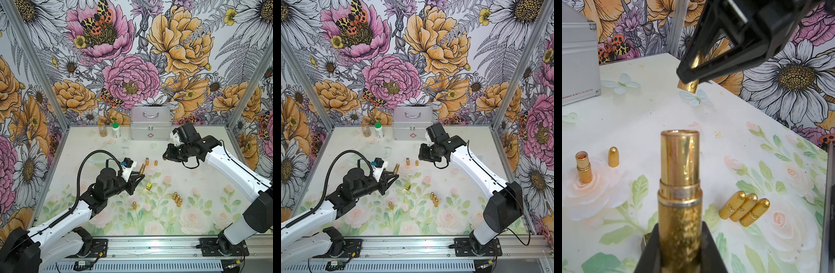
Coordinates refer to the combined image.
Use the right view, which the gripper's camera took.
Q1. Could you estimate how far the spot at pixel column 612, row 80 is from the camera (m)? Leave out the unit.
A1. 0.502

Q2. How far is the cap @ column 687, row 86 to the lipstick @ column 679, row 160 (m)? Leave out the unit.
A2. 0.129

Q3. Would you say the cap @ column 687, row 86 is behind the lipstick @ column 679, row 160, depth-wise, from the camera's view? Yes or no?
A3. yes

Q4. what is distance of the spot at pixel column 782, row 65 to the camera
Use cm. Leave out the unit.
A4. 63.5

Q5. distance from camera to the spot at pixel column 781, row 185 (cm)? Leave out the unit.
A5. 43.3

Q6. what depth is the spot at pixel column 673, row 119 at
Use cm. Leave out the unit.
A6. 47.2

